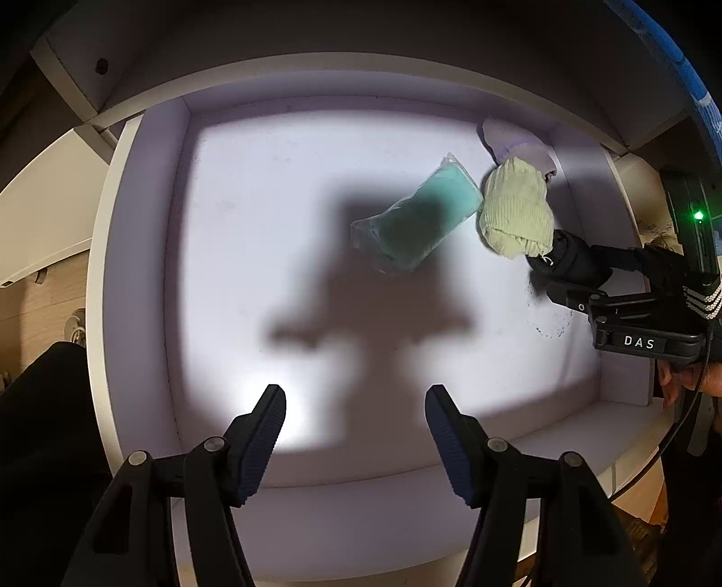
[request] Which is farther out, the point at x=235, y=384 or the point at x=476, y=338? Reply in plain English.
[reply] the point at x=476, y=338
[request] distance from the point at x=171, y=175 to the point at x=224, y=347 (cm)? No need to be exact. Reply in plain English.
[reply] About 16 centimeters, straight-line.
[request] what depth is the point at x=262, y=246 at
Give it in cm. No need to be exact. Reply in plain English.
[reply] The camera is 20 centimeters from the point at x=262, y=246.
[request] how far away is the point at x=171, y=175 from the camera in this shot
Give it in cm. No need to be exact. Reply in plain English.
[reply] Close to 18 centimeters.
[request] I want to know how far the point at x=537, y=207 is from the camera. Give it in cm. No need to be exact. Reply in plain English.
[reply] About 19 centimeters.
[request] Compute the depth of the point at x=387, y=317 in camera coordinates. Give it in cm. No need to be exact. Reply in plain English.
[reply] Close to 20 centimeters.
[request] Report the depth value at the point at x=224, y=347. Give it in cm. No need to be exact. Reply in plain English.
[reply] 18 centimeters from the camera.
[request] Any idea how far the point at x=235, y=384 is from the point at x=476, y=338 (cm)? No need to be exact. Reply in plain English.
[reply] It comes to 19 centimeters.
